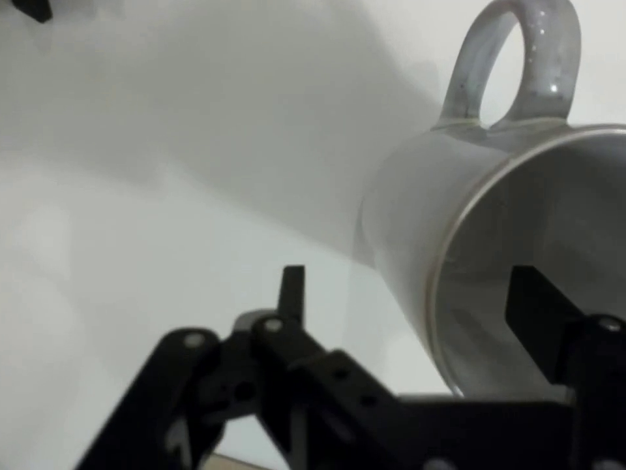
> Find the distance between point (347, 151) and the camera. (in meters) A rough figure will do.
0.24
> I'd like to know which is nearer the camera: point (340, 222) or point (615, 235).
point (615, 235)
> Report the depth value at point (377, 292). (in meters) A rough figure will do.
0.26
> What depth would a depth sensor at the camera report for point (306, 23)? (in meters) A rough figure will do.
0.22
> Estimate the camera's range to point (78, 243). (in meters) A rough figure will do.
0.24
